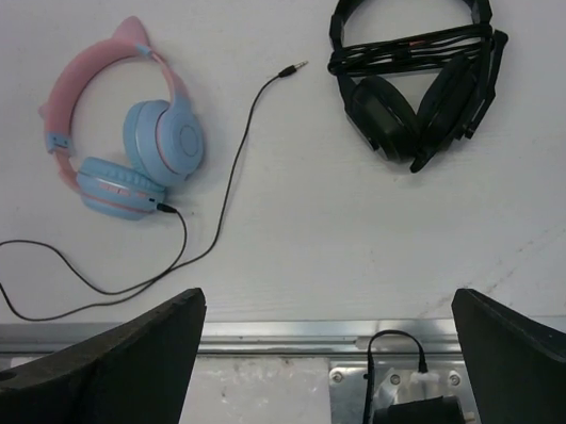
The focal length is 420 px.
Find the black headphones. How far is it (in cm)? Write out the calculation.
Location: (466, 51)
Endpoints: (344, 100), (490, 5)
Size in pixels = √((490 − 344)² + (100 − 5)²) = 174 px
True size ≈ 16.1 cm
Distance = focal length × true size ÷ size in pixels = 420 × 16.1 ÷ 174 = 38.9 cm
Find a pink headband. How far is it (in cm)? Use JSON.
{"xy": [129, 43], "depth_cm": 48.3}
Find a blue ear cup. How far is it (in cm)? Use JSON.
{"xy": [115, 190], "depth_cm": 41.9}
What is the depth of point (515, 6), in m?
0.417
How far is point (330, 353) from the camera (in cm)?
45.2
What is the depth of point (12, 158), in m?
0.522
